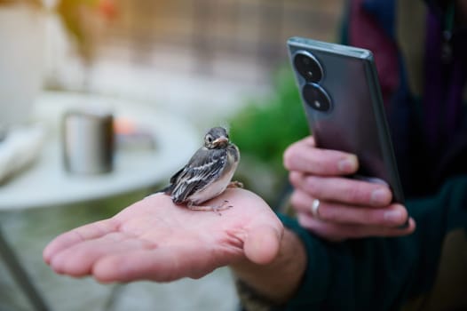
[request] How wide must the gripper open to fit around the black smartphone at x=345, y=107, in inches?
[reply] 3 inches.
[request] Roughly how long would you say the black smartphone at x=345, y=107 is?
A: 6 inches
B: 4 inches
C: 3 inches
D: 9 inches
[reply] A
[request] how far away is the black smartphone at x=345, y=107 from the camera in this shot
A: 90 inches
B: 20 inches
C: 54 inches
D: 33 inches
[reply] D
